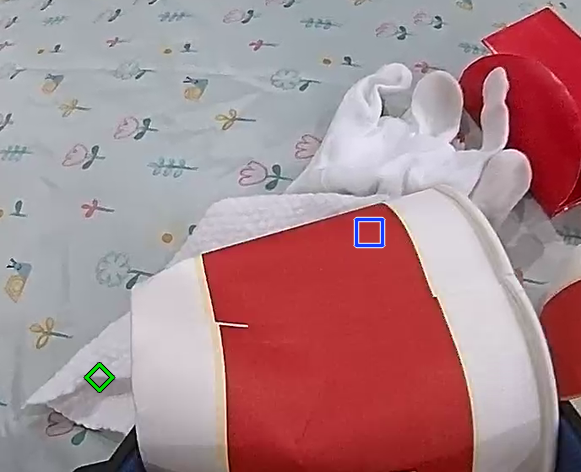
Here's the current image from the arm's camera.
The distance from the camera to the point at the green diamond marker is 17.9 cm.
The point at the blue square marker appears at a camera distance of 12.2 cm.
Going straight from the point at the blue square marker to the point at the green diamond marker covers 11.9 cm.
